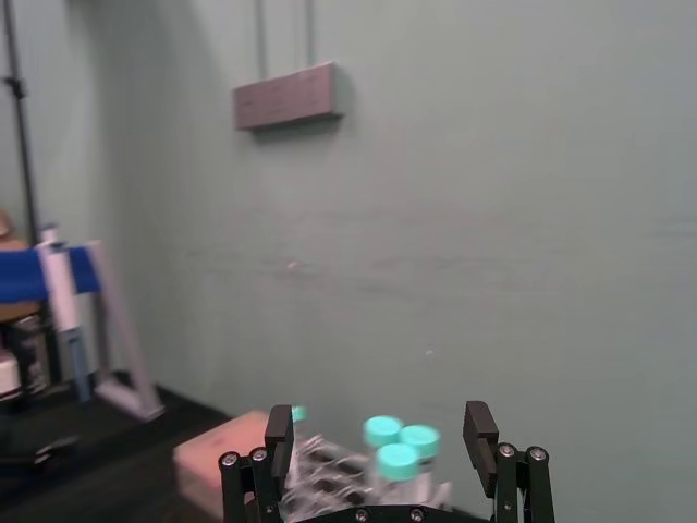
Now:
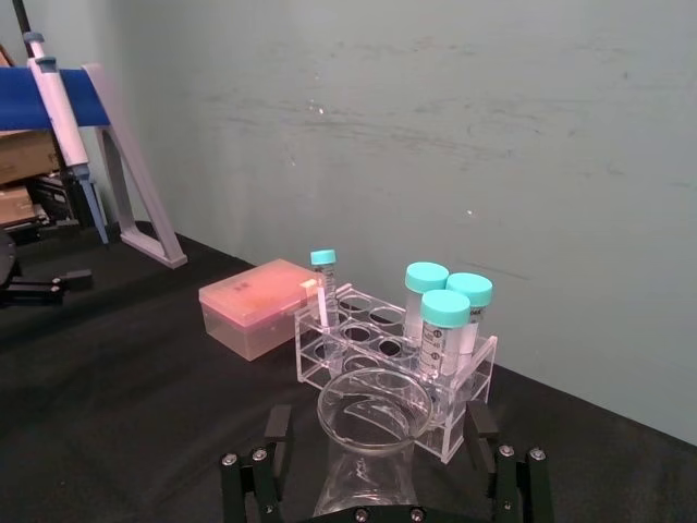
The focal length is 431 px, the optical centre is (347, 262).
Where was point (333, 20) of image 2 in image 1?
[301, 192]
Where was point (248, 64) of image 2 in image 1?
[227, 224]
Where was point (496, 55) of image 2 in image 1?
[435, 222]
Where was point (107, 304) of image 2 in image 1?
[79, 466]
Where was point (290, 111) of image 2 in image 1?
[264, 264]
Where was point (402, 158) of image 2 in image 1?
[365, 305]
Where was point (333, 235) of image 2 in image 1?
[304, 378]
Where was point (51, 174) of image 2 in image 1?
[25, 318]
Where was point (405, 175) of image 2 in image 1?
[369, 320]
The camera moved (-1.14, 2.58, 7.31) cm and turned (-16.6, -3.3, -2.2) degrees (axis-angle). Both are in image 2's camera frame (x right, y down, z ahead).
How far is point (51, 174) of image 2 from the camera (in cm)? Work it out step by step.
In image 1: (25, 318)
Lens distortion: small
Corrected for the turn = (25, 318) rotated by (16.6, 3.3, 2.2) degrees = (60, 181)
Shift in x = 60 - 51 = 9 px, too small to triangulate
Estimated depth ~ 161.8 cm
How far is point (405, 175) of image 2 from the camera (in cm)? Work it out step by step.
In image 1: (369, 320)
Lens distortion: small
Corrected for the turn = (369, 320) rotated by (16.6, 3.3, 2.2) degrees = (394, 196)
Shift in y = 196 - 175 = 21 px
Pixels from centre = 196 - 262 = -66 px
Depth = (focal length * move down - pixels from centre * move ahead) / shift = (431 * 2.58 - (-66) * 7.31) / 21 = (1111.98 - (-482.46)) / 21 = 1594.44 / 21 = 75.9 cm
